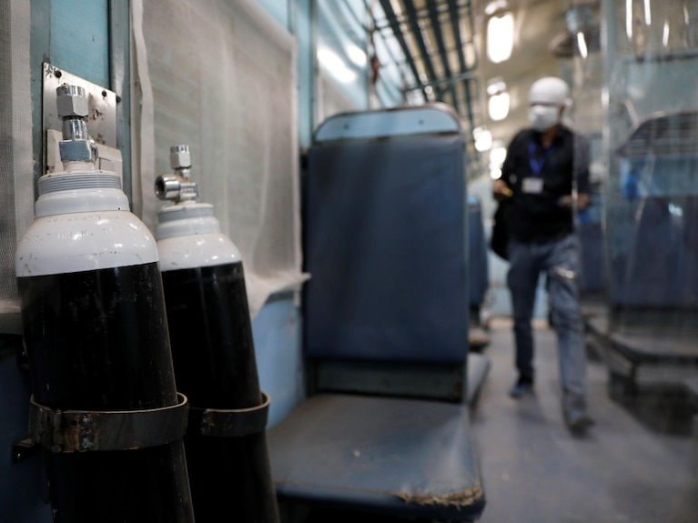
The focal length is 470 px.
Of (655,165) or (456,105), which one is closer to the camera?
(655,165)

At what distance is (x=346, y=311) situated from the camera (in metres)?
1.37

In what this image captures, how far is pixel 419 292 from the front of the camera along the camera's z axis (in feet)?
4.38

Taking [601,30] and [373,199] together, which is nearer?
[373,199]

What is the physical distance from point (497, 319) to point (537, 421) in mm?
3979

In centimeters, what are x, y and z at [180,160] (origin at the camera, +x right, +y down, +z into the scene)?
(-26, -16, 71)

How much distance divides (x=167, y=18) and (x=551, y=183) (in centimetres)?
172

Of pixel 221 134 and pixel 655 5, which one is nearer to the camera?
pixel 221 134

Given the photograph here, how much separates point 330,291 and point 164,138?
709 mm

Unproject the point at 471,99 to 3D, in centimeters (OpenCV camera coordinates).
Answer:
(109, -144, 417)

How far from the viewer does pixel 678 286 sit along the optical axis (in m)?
2.21

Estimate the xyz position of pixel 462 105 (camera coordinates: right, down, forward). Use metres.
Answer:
(1.03, -1.42, 4.27)

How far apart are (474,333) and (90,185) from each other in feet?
9.68

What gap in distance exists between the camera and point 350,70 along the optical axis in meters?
2.06

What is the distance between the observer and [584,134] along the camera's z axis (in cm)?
243

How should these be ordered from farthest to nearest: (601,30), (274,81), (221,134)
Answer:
(601,30), (274,81), (221,134)

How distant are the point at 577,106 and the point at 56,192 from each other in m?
2.69

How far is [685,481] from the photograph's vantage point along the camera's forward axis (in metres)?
1.40

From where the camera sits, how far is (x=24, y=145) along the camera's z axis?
1.77ft

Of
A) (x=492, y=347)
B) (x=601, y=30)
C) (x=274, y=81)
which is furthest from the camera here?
(x=492, y=347)

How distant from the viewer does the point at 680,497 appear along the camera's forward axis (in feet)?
4.30

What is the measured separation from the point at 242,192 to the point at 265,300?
0.26 m

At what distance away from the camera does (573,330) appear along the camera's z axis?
1.93 meters
